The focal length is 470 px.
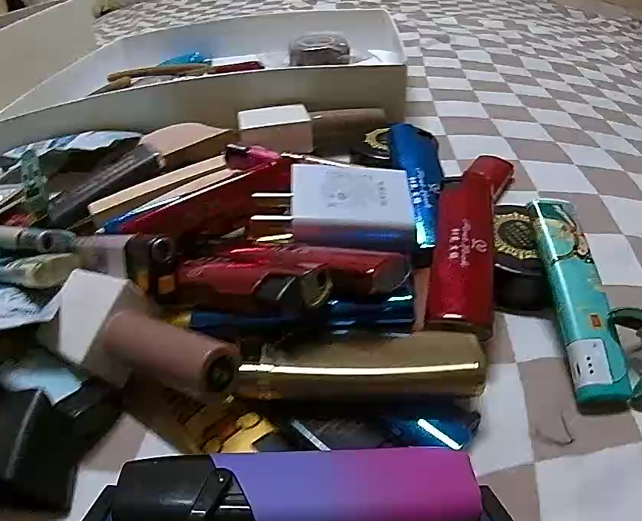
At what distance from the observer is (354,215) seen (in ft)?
0.565

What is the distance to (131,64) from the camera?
52.0 centimetres

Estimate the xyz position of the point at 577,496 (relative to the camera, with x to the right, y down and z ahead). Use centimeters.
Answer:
(7.2, 6.0, 10.4)

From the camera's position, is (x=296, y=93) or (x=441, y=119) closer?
(x=296, y=93)

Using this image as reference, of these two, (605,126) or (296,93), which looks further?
(605,126)

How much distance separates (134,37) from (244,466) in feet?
1.833

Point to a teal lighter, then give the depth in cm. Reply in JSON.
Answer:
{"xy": [578, 308], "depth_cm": 14.2}

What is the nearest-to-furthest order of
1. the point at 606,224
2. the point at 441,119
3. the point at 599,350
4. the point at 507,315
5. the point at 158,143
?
1. the point at 599,350
2. the point at 507,315
3. the point at 606,224
4. the point at 158,143
5. the point at 441,119

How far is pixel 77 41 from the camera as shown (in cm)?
57.7

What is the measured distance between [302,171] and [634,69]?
629 mm

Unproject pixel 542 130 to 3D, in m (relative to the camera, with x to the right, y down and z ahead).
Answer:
(0.160, -0.103, 0.314)

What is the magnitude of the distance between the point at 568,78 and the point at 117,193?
1.541 feet

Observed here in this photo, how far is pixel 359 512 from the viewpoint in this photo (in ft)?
0.284

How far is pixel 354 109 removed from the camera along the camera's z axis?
0.902 ft

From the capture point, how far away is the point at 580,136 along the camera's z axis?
0.311m

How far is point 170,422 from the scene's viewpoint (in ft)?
0.425

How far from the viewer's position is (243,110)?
0.276 m

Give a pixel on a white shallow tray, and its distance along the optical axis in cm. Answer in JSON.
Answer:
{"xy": [202, 93], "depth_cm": 27.7}

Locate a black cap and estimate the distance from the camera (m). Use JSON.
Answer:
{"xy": [163, 499], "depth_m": 0.086}

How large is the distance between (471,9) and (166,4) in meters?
0.668
